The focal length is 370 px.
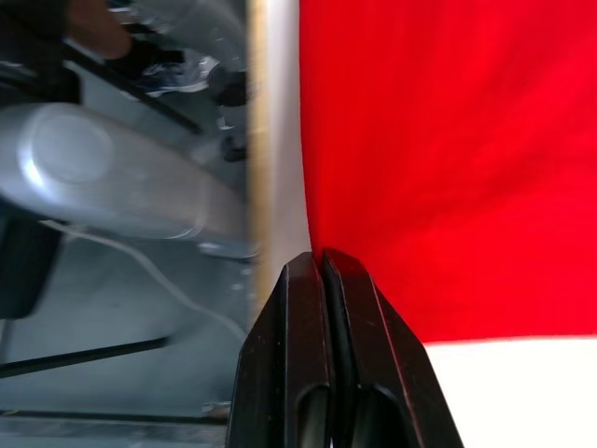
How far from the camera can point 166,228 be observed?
0.409 metres

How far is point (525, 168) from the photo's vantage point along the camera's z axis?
0.116 meters

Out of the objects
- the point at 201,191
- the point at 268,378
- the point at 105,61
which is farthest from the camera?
the point at 105,61

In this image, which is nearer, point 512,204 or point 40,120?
point 512,204

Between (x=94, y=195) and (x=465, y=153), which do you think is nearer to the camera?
(x=465, y=153)

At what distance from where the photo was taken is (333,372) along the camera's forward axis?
59 mm

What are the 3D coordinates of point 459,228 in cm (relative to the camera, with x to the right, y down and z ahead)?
(4.9, 0.2, 11.1)

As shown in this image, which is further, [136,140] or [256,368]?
[136,140]

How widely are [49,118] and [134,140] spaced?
0.270 feet

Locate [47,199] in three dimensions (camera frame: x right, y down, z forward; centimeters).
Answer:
(-19.4, -1.7, 27.9)

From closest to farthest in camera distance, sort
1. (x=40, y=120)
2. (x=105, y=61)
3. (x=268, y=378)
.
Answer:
(x=268, y=378) < (x=40, y=120) < (x=105, y=61)

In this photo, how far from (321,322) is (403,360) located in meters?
0.015

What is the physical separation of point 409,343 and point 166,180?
0.364m

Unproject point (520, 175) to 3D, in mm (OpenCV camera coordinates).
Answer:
(71, -15, 115)

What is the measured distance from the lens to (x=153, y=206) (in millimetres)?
376

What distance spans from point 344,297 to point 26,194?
296 millimetres

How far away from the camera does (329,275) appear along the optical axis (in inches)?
2.99

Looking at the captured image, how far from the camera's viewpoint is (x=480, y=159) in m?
0.115

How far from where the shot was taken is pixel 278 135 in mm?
125

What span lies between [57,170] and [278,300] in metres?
0.281

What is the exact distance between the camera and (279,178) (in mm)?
123

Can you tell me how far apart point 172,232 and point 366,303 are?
39.4 cm

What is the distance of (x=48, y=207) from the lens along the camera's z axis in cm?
28.6
